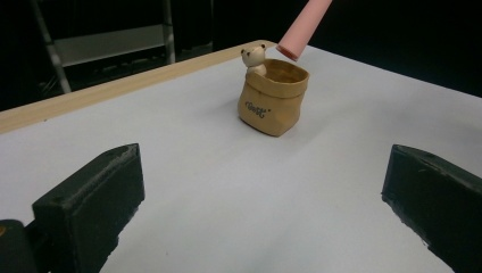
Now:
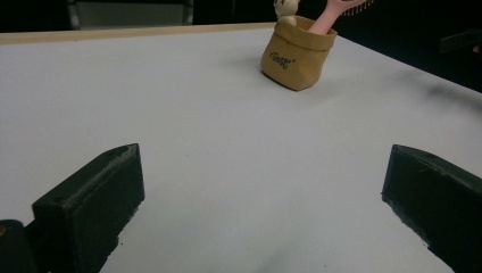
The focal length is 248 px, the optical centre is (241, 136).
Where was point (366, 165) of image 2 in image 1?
[354, 221]
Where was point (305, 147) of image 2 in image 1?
[289, 211]
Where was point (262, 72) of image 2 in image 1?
[240, 118]
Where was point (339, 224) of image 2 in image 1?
out of view
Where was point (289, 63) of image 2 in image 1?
[265, 112]
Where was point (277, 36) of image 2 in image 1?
[249, 87]
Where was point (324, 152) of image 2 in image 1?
[309, 214]
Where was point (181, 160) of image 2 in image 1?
[160, 262]
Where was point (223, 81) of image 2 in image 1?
[200, 140]
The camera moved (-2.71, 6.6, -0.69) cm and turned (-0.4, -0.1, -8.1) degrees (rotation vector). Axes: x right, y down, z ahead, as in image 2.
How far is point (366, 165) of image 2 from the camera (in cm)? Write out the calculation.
Match in image 1: (354, 221)
Lens distortion: small
With the camera's turn undone = (354, 221) rotated by (0.4, 0.1, 8.1) degrees = (341, 234)
Shift in y = 234 - 165 = 69 px
Pixels from centre = 234 - 136 = 98 px
Depth = (focal length * move down - pixels from centre * move ahead) / shift = (248 * 6.6 - 98 * (-0.69)) / 69 = (1636.8 - (-67.62)) / 69 = 1704.42 / 69 = 24.7 cm
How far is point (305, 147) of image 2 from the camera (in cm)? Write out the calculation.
Match in image 1: (289, 211)
Lens distortion: small
With the camera's turn undone = (289, 211) rotated by (0.4, 0.1, 8.1) degrees = (278, 215)
Shift in y = 215 - 147 = 68 px
Pixels from centre = 215 - 136 = 79 px
Depth = (focal length * move down - pixels from centre * move ahead) / shift = (248 * 6.6 - 79 * (-0.69)) / 68 = (1636.8 - (-54.51)) / 68 = 1691.31 / 68 = 24.9 cm
